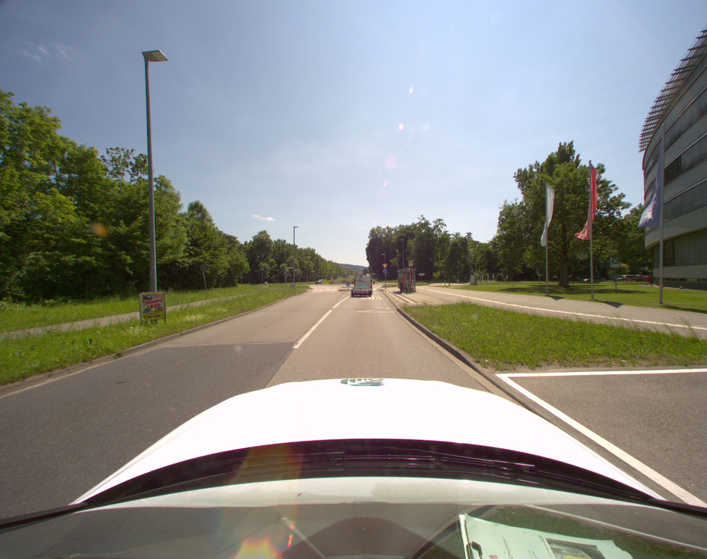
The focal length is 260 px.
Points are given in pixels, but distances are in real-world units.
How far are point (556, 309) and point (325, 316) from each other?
950 cm

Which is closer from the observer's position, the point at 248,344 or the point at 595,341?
the point at 595,341

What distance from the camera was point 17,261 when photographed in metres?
14.3

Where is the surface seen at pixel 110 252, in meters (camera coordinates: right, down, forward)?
(-16.90, -1.69, 18.03)

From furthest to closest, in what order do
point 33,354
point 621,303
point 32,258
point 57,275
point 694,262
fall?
point 694,262 → point 57,275 → point 32,258 → point 621,303 → point 33,354

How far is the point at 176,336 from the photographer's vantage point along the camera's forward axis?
765cm

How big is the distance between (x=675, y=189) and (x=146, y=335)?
38451 millimetres

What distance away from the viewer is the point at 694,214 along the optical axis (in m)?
20.7

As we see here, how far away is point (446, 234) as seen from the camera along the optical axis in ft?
258

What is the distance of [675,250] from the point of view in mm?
25455

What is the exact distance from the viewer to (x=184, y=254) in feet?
79.8

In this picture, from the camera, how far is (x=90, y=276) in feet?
57.4

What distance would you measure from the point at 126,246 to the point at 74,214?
3281 mm

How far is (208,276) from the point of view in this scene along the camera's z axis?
1247 inches

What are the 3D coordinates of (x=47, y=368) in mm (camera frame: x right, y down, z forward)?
(-5370, 1536, 4563)

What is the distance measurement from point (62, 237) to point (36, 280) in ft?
10.4

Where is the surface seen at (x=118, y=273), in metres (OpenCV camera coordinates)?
(-18.00, -0.30, 19.81)

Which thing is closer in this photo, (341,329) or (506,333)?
(506,333)

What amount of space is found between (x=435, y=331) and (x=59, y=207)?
21.8 metres

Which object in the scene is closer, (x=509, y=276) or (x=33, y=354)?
(x=33, y=354)

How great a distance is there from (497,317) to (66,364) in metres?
10.5

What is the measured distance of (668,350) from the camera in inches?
189

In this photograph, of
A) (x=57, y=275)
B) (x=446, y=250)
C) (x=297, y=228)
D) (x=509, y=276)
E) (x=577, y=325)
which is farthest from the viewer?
(x=446, y=250)
